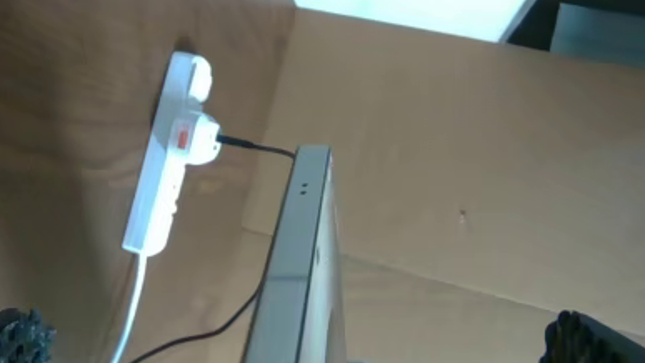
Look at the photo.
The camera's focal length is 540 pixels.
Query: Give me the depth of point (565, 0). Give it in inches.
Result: roughly 32.0 inches
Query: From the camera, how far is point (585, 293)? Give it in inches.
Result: roughly 33.7 inches
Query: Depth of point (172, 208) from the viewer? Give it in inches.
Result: roughly 22.4 inches
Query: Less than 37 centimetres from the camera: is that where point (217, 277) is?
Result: nope
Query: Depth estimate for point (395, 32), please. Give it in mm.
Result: roughly 929 millimetres
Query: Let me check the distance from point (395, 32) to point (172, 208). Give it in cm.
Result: roughly 54.1 centimetres
